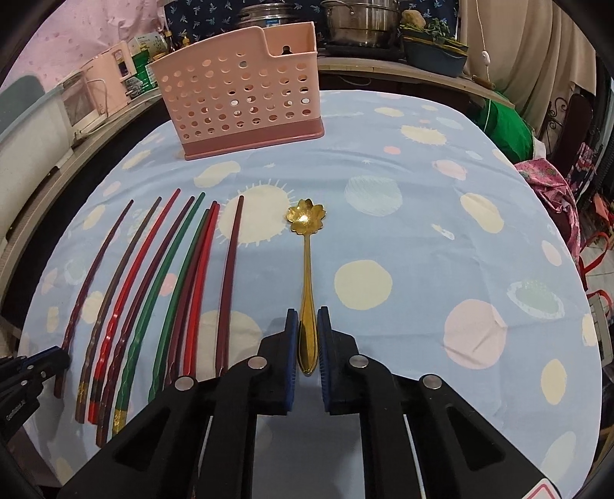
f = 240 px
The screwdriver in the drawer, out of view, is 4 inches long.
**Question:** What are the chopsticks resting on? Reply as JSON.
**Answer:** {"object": "chopsticks", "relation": "on", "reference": "table with a spotted cloth"}

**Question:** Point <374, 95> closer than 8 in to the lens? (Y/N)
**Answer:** N

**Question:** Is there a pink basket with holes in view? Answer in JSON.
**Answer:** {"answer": "yes"}

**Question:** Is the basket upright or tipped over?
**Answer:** Upright

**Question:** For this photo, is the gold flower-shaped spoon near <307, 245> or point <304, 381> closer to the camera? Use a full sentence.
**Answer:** The gold flower-shaped spoon near <307, 245> and point <304, 381> differ in depth, and the closer of them is point <304, 381>.

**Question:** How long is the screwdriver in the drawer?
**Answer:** 4 inches

